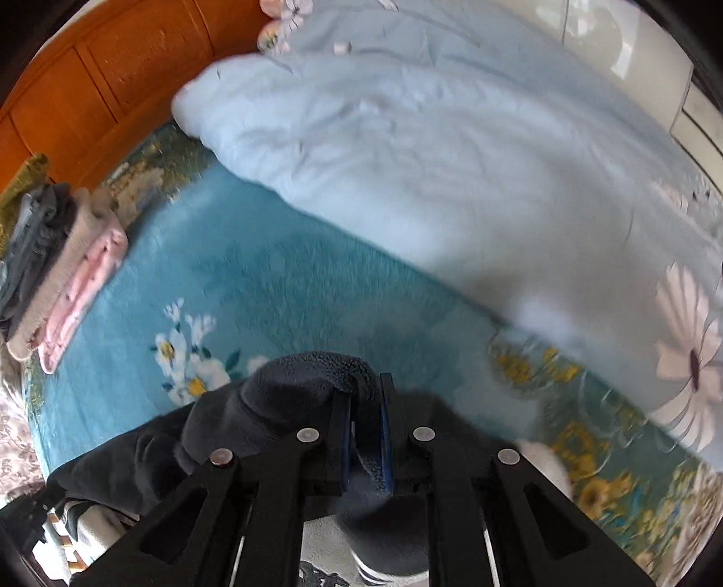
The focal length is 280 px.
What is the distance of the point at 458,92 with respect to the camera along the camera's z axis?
0.932 ft

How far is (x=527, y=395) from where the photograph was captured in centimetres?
18.5

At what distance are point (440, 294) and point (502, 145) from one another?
20.9 centimetres

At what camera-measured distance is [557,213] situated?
0.207m

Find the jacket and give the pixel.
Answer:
(294, 393)

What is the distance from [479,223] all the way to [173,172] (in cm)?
53.0

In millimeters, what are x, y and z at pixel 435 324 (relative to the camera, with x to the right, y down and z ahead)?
(62, 12, 221)

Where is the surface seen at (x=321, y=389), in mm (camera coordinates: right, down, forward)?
(-15, 31, 103)

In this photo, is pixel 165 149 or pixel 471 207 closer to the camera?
pixel 471 207

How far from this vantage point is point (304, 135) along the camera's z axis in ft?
0.915

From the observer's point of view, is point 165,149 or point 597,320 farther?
point 165,149

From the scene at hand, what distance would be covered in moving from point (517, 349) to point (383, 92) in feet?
1.143

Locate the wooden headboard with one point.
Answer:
(113, 77)

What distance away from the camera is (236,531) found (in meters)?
0.048

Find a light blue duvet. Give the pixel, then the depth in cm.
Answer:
(429,181), 24.0 cm

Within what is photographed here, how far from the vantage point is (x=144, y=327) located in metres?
0.258

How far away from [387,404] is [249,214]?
0.297 meters

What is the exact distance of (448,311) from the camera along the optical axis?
223mm

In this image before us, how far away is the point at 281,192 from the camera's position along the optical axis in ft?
0.961

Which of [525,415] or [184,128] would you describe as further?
[184,128]
